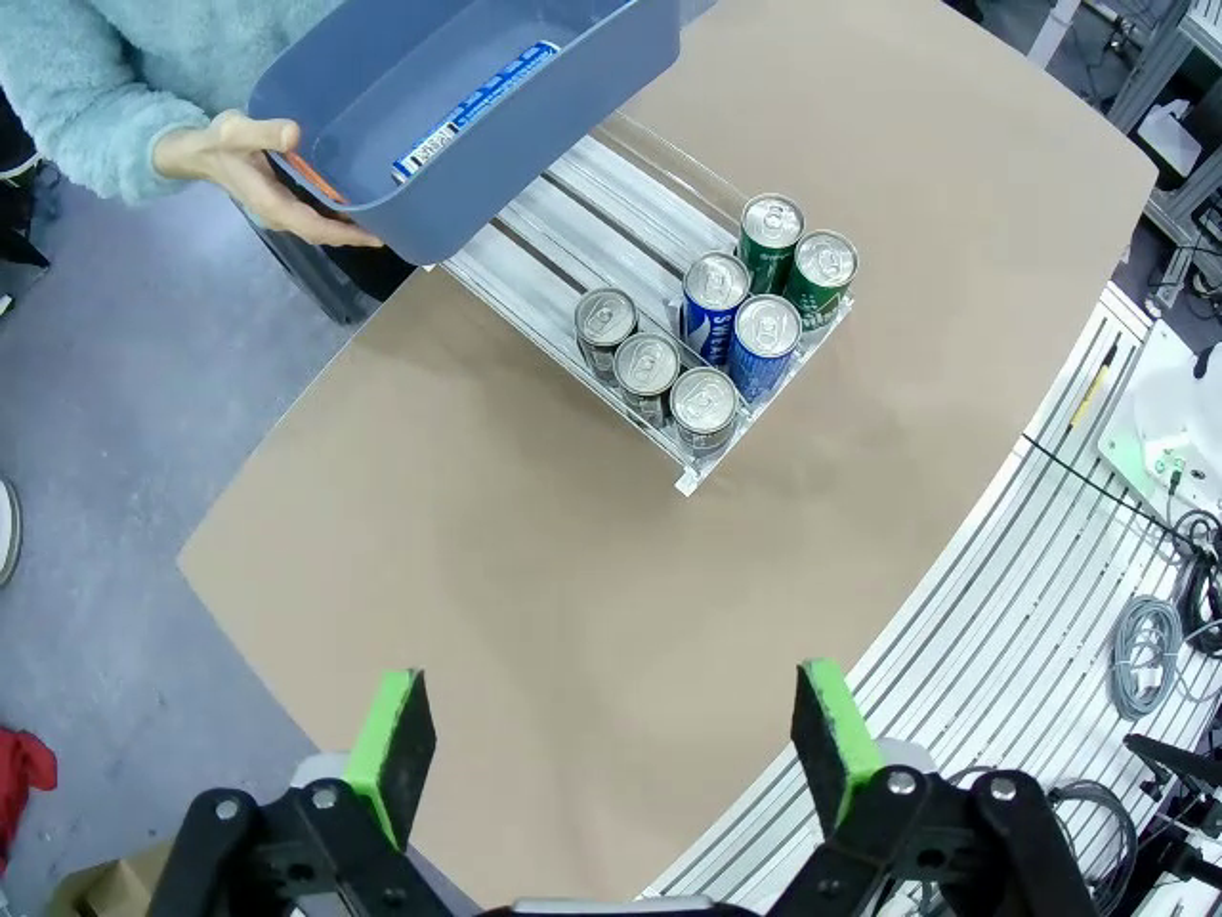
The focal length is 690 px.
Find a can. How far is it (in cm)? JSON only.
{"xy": [715, 285], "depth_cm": 51.4}
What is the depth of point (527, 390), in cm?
66.1
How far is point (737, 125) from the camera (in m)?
0.70
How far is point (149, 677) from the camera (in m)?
1.50
